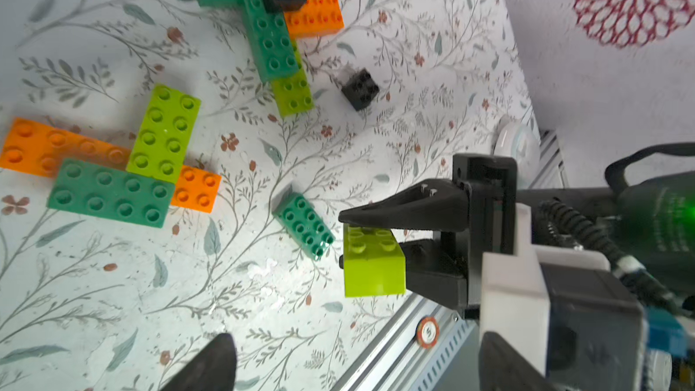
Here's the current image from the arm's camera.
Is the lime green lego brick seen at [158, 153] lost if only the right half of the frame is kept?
Yes.

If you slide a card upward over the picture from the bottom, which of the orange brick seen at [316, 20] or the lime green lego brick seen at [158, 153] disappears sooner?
The lime green lego brick.

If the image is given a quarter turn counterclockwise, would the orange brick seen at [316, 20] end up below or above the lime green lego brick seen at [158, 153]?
Above.

